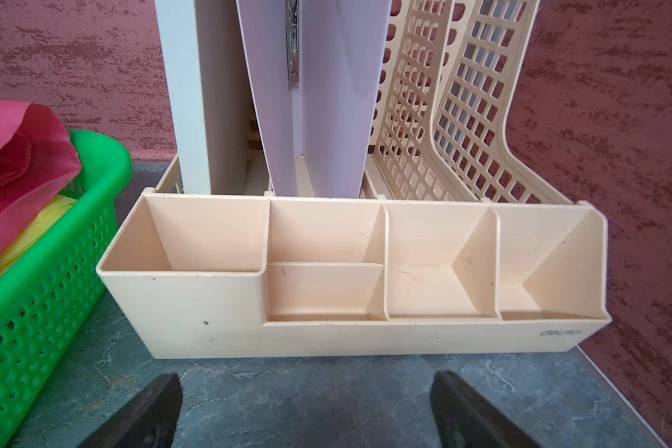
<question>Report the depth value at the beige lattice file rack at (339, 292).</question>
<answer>approx. 20.1 cm</answer>
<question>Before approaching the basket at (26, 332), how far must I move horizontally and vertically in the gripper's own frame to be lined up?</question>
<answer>15.4 cm to the left, 2.3 cm down</answer>
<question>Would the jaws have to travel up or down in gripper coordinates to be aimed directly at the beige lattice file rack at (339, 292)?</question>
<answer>down</answer>
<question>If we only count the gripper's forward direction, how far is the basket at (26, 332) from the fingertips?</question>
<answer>approx. 4.8 cm</answer>
